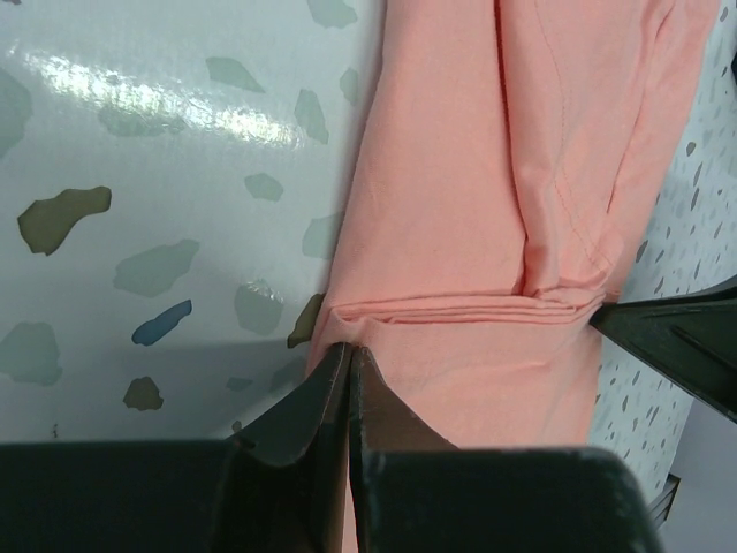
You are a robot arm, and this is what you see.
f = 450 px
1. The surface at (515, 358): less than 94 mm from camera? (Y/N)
N
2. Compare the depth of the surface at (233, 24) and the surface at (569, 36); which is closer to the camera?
Closer: the surface at (233, 24)
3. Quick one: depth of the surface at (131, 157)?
Maybe 100 mm.
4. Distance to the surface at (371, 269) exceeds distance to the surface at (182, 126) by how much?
by 42 mm
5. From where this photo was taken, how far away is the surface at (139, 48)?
That's 96 mm.
